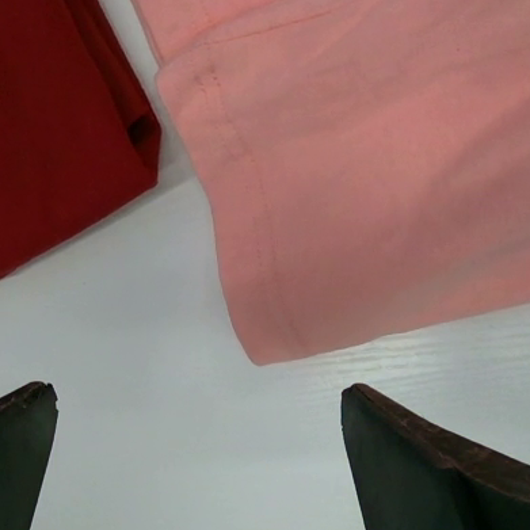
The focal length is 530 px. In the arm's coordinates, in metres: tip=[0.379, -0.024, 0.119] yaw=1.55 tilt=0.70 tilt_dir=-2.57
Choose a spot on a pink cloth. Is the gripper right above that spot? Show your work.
Pink cloth: pixel (415, 163)
Where the gripper would land: (281, 315)
Offset right in the picture ≈ 0.044 m
Offset up in the picture ≈ 0.059 m
Picture right, in the arm's axes = (cos(yaw), sin(yaw)) = (cos(1.55), sin(1.55)) = (0.021, 1.000)
Picture up, in the arm's axes = (-sin(yaw), cos(yaw)) = (-1.000, 0.021)
Move = offset right × picture right + offset up × picture up = 0.044 × (0.021, 1.000) + 0.059 × (-1.000, 0.021) = (-0.058, 0.045) m
Goal = tip + move = (0.379, -0.024) + (-0.058, 0.045) = (0.321, 0.021) m
Distance to move = √((-0.058)² + 0.045²) = 0.073 m
Lined up (within 0.02 m)? 0.073 ≥ 0.02, so no
